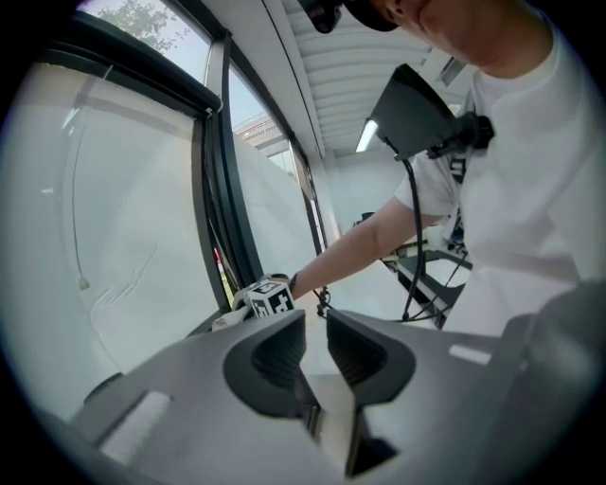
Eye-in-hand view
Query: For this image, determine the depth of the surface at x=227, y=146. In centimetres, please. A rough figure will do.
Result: That's 39 cm.
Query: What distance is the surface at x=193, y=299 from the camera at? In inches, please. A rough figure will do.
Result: Approximately 13 in.
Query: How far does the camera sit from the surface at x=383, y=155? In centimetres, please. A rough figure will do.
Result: Looks like 283 cm.
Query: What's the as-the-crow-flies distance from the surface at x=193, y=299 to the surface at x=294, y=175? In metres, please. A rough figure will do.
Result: About 1.82 m, straight-line.
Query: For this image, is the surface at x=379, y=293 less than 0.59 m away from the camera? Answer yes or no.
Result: No
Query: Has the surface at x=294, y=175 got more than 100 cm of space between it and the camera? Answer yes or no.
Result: Yes
